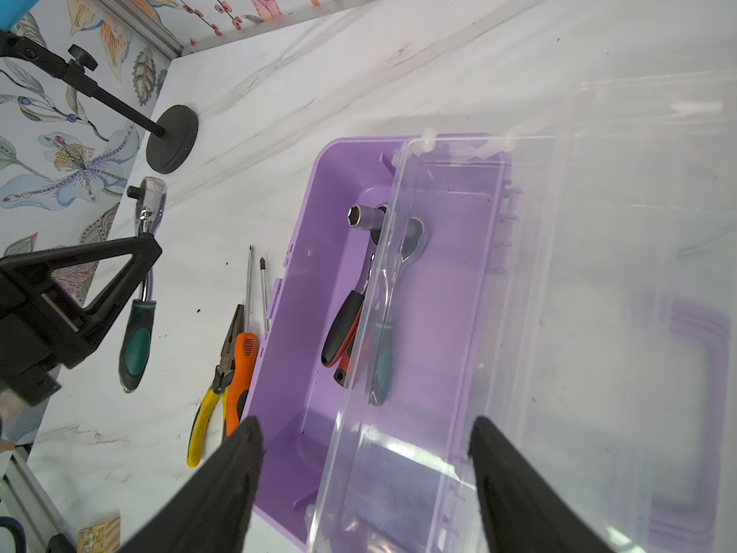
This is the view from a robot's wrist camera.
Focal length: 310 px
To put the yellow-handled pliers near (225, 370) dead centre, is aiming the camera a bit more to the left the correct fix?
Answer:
Yes
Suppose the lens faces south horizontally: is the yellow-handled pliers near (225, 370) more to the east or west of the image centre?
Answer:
East
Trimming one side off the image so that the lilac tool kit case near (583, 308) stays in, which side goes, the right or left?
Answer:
Left
